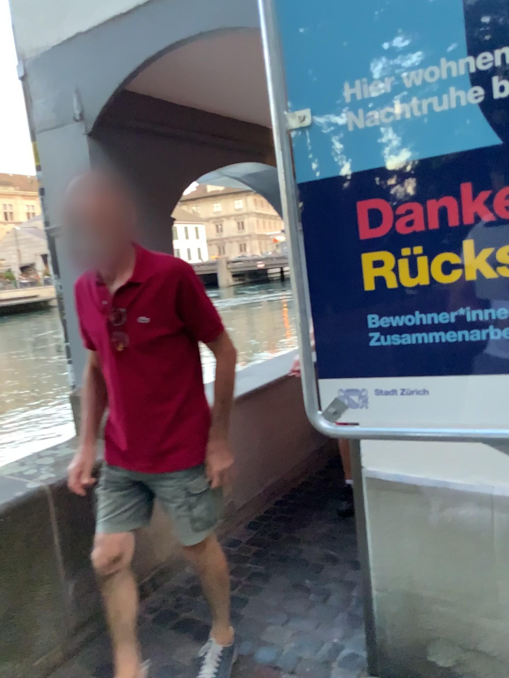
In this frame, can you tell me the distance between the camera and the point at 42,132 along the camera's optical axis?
2.50 metres

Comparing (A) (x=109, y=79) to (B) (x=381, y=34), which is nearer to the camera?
(B) (x=381, y=34)

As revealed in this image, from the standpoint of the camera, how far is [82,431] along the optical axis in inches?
76.0

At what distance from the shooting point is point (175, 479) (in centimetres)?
174

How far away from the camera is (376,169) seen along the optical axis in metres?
1.03

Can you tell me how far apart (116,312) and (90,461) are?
49cm

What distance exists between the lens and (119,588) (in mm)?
1812

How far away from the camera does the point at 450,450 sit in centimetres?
158

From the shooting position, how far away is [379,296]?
3.49ft

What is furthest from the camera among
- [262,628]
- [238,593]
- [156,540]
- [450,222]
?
[156,540]

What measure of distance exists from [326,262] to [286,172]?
0.19 m

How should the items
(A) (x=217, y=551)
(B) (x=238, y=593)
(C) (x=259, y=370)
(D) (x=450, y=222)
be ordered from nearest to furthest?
(D) (x=450, y=222) < (A) (x=217, y=551) < (B) (x=238, y=593) < (C) (x=259, y=370)

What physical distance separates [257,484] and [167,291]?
184cm

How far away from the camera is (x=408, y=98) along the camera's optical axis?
3.23ft

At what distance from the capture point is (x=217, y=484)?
1.76 meters

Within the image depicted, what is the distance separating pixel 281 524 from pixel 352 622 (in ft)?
2.93

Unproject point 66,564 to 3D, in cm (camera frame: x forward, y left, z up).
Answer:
(209, 70, -87)

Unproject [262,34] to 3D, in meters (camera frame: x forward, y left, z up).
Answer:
(1.10, -0.02, 0.58)

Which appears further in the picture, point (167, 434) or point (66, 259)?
point (66, 259)

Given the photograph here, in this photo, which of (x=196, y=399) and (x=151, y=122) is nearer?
(x=196, y=399)

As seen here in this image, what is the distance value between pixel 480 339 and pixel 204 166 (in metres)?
2.26

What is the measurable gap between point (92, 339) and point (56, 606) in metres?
1.00

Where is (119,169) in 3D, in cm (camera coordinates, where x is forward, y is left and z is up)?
(244, 58, 71)
